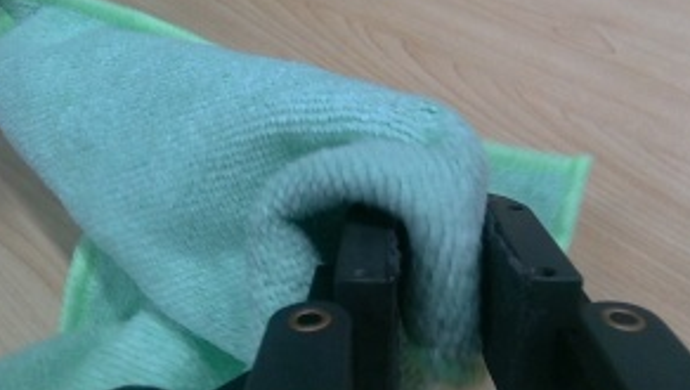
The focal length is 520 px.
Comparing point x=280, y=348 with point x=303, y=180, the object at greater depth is point x=303, y=180.
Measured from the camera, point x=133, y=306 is 146 mm away.
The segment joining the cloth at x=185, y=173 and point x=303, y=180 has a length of 30 mm.
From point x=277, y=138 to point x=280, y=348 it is 45 mm.
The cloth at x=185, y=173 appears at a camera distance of 105 mm.
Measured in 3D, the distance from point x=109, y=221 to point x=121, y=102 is 31 mm.
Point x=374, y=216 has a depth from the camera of 86 mm.
